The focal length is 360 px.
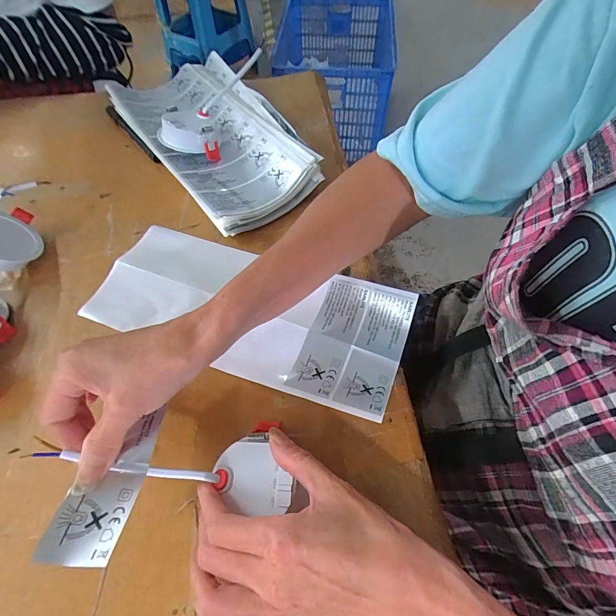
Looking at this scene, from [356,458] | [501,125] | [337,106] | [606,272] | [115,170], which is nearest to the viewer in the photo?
[606,272]

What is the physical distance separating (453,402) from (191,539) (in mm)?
251

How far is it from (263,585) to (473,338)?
11.08 inches

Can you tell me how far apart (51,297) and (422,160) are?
36.4cm

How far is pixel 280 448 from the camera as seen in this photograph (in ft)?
0.78

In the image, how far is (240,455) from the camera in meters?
0.25

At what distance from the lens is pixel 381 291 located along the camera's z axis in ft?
1.09

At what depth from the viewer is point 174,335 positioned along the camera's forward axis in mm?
226

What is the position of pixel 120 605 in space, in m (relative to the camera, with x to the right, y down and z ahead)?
(-0.120, 0.191, 0.232)

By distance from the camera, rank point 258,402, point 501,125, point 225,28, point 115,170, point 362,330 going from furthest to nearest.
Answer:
point 225,28 → point 115,170 → point 362,330 → point 258,402 → point 501,125

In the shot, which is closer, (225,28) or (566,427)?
(566,427)

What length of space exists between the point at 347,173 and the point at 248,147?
0.611 ft

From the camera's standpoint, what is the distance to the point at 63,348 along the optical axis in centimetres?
33.1

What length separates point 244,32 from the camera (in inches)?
78.98

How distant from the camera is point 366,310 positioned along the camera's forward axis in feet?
1.10

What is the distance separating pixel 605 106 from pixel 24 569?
1.437 feet

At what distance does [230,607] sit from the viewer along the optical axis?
19.5 centimetres

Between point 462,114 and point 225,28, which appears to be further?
point 225,28

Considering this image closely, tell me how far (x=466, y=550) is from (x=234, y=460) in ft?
0.84

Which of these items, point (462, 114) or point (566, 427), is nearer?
point (566, 427)

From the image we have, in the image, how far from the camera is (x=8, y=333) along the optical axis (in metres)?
0.33

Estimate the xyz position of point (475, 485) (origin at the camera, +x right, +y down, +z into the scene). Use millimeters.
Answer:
(143, 152, 310)

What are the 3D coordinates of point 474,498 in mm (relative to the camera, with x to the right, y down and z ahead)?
(143, 164, 311)
